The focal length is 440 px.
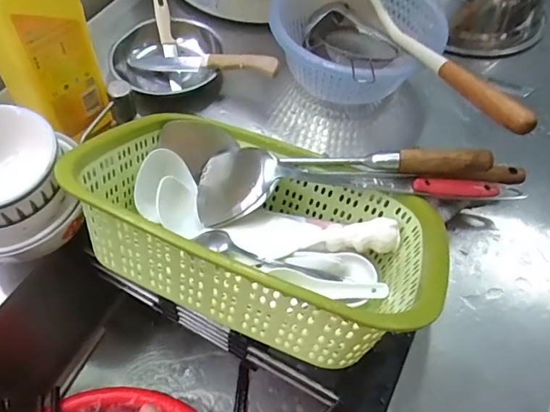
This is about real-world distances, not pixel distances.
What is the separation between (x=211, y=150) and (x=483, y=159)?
29.9 centimetres

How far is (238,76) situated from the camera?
0.61m

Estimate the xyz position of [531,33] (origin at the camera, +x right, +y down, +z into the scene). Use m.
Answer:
(0.384, -0.259, 0.709)

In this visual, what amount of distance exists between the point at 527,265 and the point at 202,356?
1.315ft

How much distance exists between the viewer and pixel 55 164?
36.1 cm

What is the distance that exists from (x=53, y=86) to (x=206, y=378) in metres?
0.40

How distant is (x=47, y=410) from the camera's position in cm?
44.6

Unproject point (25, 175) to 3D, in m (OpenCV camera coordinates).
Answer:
(-0.212, -0.026, 0.358)

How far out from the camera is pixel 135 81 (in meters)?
0.56

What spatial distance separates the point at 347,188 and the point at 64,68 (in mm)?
326

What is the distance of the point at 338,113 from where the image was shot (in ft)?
1.91

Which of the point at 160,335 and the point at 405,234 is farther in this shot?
the point at 160,335

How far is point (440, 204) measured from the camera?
49.4 centimetres

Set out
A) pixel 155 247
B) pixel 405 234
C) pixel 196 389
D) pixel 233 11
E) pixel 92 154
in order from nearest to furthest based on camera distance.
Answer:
pixel 155 247, pixel 92 154, pixel 405 234, pixel 196 389, pixel 233 11

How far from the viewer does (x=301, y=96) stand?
0.59 meters

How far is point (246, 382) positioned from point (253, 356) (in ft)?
0.49

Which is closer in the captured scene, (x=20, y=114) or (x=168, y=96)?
(x=20, y=114)

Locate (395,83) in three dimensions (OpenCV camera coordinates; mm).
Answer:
(154, -158, 589)

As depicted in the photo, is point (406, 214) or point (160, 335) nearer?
point (406, 214)

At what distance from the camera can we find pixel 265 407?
56.2 cm

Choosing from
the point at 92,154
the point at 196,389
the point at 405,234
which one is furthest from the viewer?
the point at 196,389

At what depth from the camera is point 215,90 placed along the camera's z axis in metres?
0.58

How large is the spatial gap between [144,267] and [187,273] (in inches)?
1.82
